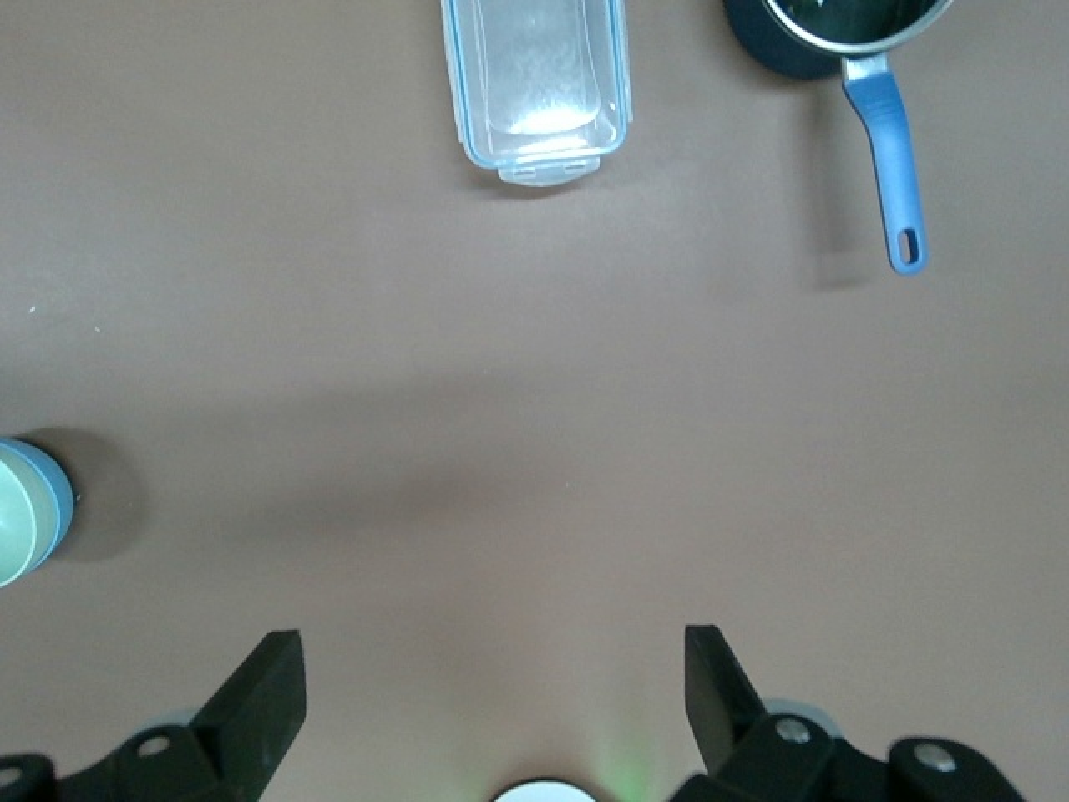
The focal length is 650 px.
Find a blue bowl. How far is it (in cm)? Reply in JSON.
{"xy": [60, 487], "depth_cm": 58.2}
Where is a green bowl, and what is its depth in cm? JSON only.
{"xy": [14, 512], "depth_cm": 55.0}
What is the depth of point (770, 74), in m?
0.57
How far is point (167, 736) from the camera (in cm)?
10.5
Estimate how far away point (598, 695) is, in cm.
68.4
